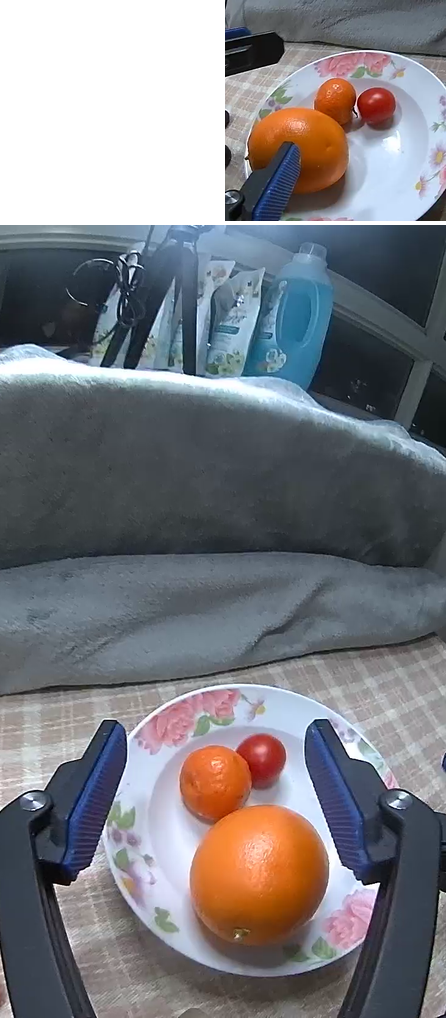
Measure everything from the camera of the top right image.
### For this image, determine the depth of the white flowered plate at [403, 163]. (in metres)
Around 0.19 m

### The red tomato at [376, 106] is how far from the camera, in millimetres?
Around 209 mm

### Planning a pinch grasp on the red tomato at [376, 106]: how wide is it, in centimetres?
Around 3 cm

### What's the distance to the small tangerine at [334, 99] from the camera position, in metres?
Around 0.21 m

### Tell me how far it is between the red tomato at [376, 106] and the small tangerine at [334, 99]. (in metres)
Around 0.03 m

